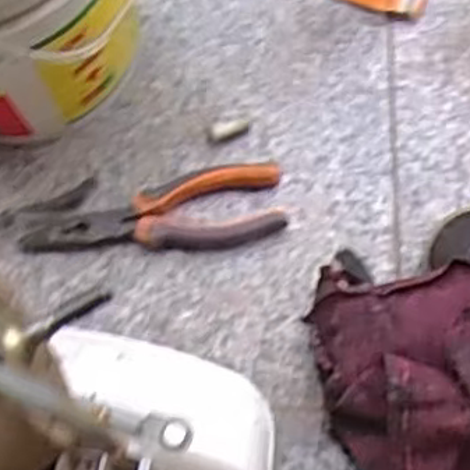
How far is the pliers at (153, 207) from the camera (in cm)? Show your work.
Opposite edges: (18, 240), (280, 181)
Actual span across the view ≈ 18.6 cm
Span in the image = √((280 − 18)² + (240 − 181)²) = 269 px
Focal length ≈ 860 px
Depth = focal length × actual span ÷ span in the image = 860 × 18.6 ÷ 269 = 59.5 cm
